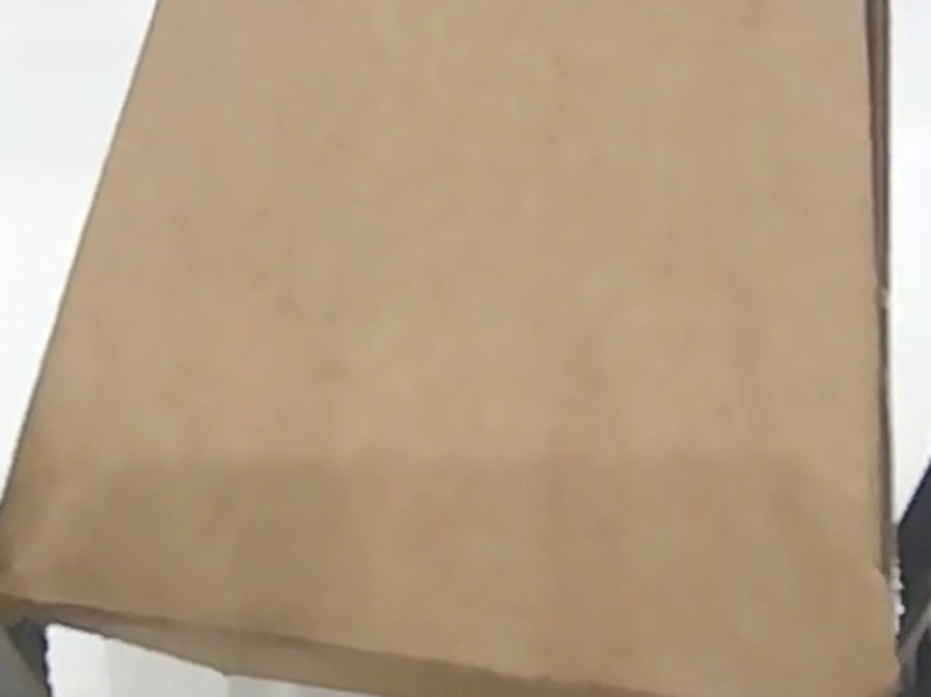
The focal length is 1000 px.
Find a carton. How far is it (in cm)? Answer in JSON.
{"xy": [480, 320], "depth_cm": 9.1}
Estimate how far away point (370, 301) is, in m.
0.092
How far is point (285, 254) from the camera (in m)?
0.095
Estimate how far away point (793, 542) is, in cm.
8.3
